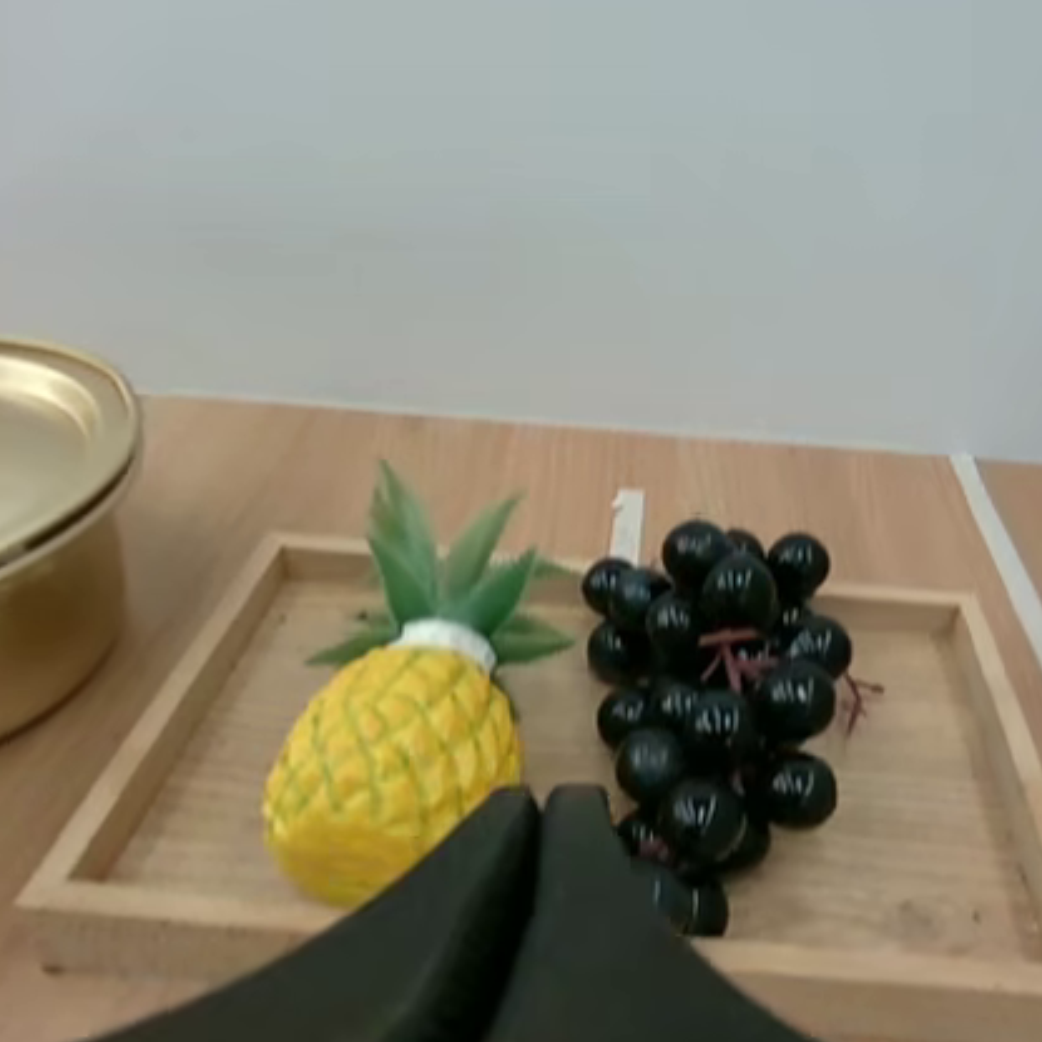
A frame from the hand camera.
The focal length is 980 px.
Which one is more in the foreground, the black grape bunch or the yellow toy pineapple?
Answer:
yellow toy pineapple
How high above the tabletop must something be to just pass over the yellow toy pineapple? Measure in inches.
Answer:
2.6
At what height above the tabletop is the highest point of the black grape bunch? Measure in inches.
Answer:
2.7
